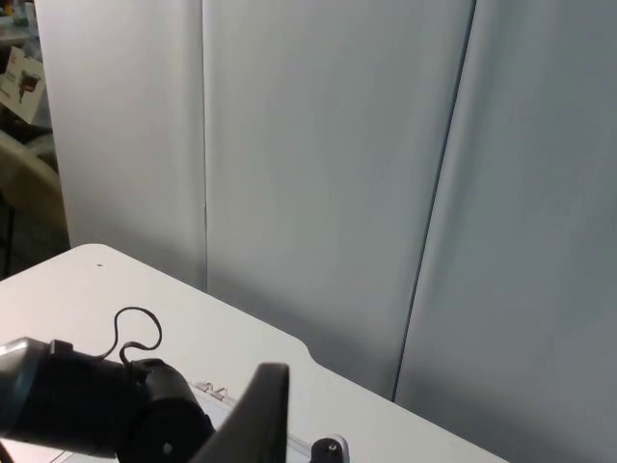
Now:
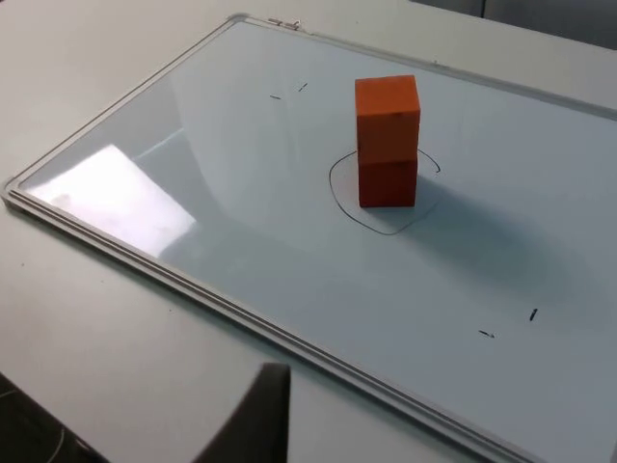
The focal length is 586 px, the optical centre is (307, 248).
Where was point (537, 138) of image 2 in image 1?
out of view
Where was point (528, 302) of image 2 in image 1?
out of view
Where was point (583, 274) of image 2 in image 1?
out of view
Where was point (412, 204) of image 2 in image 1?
out of view
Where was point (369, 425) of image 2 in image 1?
out of view
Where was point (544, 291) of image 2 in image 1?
out of view
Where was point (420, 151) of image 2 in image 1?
out of view
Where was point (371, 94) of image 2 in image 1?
out of view
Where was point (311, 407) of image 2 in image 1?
out of view
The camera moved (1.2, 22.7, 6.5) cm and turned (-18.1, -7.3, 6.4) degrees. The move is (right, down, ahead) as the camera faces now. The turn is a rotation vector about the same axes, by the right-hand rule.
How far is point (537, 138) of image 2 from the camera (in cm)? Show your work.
In image 1: out of view, so can't triangulate
Depth: about 57.3 cm
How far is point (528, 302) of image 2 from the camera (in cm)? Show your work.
In image 1: out of view, so can't triangulate
Depth: about 45.0 cm
